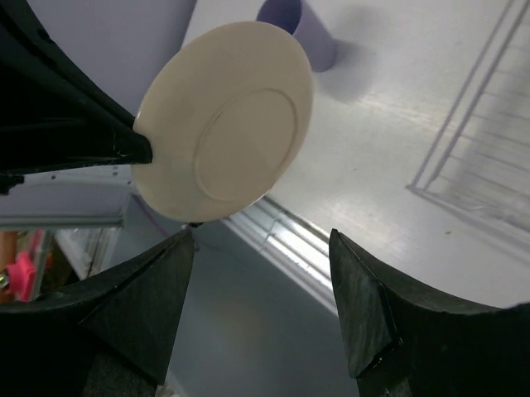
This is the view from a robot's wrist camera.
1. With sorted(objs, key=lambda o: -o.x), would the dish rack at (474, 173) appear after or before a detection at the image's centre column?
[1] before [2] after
1
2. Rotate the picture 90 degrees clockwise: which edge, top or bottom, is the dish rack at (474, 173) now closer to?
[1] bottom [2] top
1
